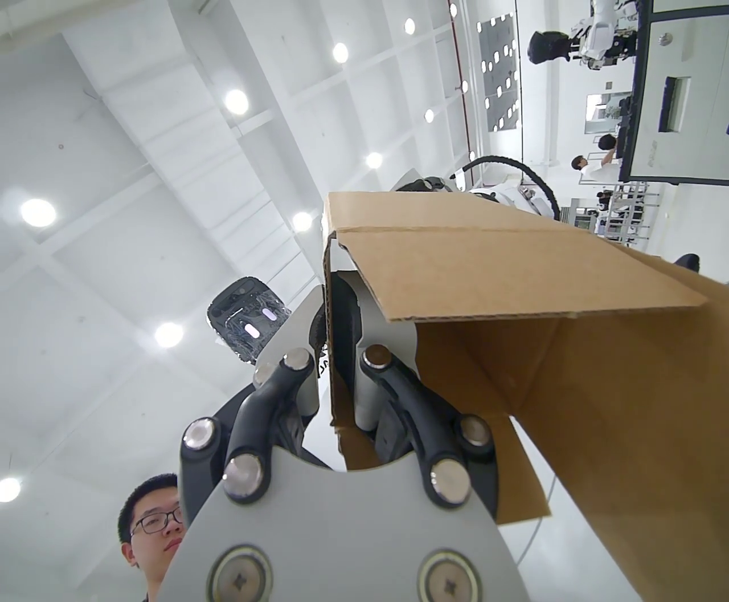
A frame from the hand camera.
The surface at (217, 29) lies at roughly 3105 mm from the camera.
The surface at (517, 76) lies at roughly 5439 mm from the camera.
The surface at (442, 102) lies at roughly 5103 mm from the camera.
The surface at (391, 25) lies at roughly 4090 mm from the camera.
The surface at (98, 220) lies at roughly 2808 mm from the camera.
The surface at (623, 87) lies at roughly 4464 mm from the camera.
